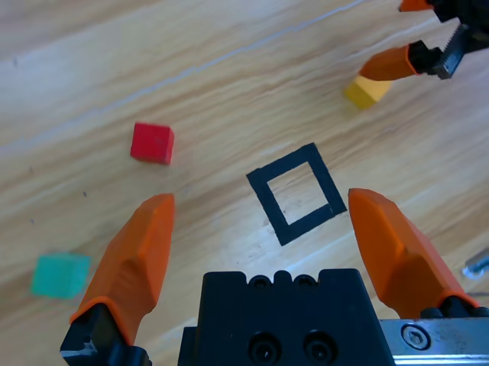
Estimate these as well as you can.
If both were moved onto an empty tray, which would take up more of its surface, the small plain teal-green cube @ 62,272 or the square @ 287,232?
the square

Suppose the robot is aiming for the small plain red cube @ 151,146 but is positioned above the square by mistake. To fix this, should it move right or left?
left

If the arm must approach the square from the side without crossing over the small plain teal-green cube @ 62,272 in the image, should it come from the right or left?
right

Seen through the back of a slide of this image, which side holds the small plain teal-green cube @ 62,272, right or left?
right

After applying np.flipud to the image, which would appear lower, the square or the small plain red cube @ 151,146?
the small plain red cube

